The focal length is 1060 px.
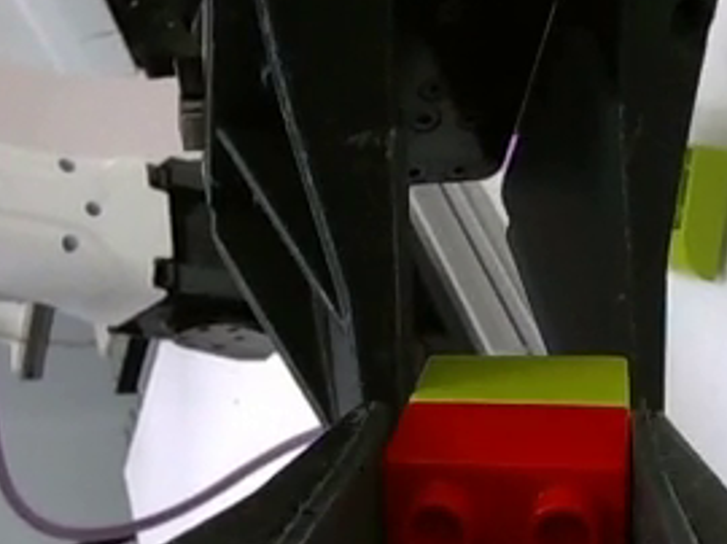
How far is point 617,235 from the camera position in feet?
0.545

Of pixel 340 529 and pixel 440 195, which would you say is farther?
pixel 440 195

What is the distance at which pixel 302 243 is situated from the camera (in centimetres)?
17.3

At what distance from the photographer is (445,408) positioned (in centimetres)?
14.2

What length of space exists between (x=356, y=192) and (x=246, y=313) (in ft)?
1.189

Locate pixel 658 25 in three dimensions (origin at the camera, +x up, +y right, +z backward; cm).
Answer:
(3.9, 4.6, -16.1)

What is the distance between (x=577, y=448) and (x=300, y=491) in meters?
0.038

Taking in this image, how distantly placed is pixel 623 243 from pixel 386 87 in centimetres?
4.5

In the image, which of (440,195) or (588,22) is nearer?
(588,22)

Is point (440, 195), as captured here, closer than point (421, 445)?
No

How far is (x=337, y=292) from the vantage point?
16.2cm

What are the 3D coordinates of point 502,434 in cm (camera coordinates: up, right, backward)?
(-2.1, 1.8, -13.5)

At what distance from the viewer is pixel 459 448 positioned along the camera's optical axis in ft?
0.434

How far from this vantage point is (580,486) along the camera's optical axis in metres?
0.126

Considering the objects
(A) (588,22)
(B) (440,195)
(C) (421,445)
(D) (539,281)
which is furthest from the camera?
(B) (440,195)

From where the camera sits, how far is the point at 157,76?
30.8 centimetres

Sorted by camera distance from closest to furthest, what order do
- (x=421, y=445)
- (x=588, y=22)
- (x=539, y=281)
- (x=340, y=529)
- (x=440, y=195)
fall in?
1. (x=340, y=529)
2. (x=421, y=445)
3. (x=588, y=22)
4. (x=539, y=281)
5. (x=440, y=195)

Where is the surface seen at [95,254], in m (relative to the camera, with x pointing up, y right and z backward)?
(0.007, -0.115, -0.490)

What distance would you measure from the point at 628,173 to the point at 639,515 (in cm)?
6.6

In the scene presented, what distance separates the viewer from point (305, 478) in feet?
0.375

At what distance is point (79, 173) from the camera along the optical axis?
0.501 meters
